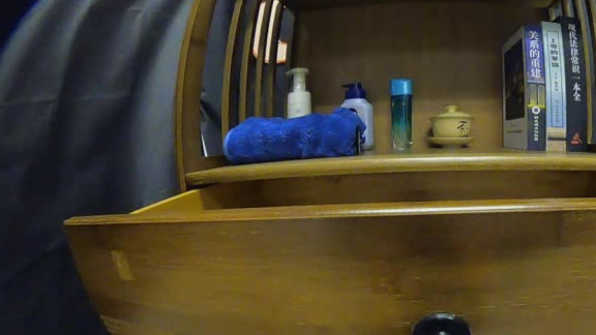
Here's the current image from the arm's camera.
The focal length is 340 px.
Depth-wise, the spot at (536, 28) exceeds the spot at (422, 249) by 0.285 meters.
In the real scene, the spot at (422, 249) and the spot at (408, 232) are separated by 0.011 meters, point to point.
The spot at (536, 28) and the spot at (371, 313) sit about 0.553 meters from each other.
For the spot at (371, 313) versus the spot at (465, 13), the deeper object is the spot at (465, 13).
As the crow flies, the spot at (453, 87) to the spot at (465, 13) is 0.205 meters.
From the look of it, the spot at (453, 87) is 0.627 meters from the camera.
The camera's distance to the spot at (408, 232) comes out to 0.131 meters.
